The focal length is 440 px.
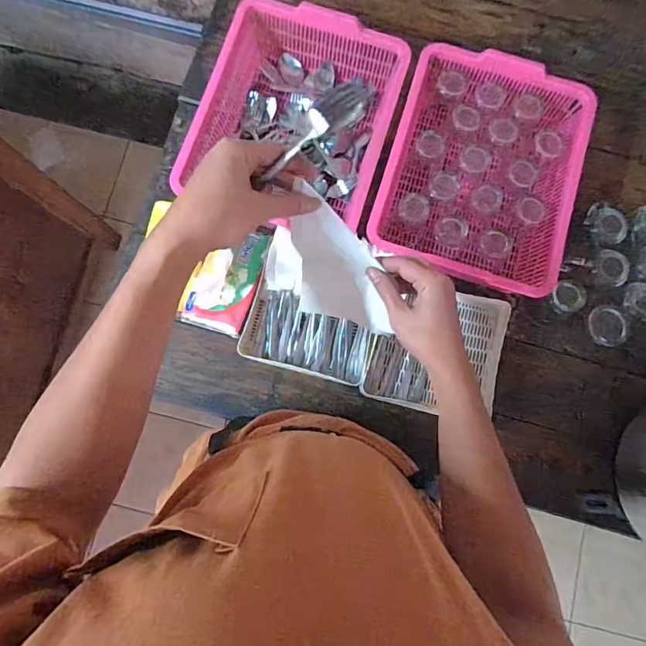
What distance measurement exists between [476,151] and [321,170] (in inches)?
10.55

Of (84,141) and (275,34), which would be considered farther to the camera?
(84,141)

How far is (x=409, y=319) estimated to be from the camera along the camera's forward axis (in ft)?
1.548

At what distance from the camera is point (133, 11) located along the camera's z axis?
1.498 meters

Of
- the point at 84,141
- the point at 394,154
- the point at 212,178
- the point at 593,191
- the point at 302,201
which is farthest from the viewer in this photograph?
the point at 84,141

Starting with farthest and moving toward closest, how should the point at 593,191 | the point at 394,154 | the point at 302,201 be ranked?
1. the point at 593,191
2. the point at 394,154
3. the point at 302,201

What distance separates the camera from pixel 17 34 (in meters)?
1.627

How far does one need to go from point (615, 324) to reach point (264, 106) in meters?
0.718

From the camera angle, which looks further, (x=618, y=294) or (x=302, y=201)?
(x=618, y=294)

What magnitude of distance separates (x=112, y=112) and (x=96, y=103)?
6.6cm

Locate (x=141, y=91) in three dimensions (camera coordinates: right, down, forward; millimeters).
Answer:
(-697, -890, 1701)

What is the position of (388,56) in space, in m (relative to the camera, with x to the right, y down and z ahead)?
(0.117, -0.477, 0.791)

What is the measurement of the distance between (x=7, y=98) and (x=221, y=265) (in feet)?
5.624

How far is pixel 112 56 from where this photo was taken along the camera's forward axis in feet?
5.407

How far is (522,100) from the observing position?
77.0cm

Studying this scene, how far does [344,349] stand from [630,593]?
129.5 cm

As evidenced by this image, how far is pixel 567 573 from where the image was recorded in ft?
4.659

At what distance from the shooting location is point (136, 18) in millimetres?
1517

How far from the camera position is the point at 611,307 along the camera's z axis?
0.726 metres

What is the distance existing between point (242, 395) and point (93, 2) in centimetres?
156.8

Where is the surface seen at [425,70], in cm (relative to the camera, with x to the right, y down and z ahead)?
(17.6, -43.2, 75.8)

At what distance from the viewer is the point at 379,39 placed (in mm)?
778

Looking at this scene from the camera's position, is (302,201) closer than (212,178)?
No
